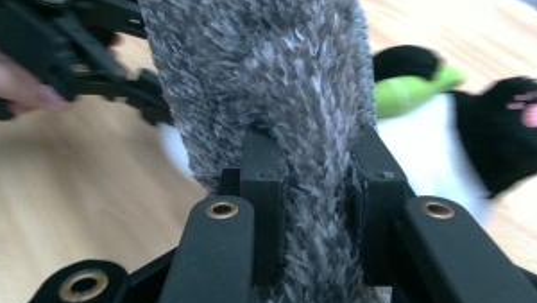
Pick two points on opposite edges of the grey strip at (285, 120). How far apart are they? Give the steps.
Real size: about 5.1 cm
Edge pixels: (187, 148), (370, 97)
Size in pixels = sqrt((370 - 187)^2 + (148 - 97)^2) = 190 px
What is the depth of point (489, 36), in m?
0.394
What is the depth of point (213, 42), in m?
0.094
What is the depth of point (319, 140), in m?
0.085
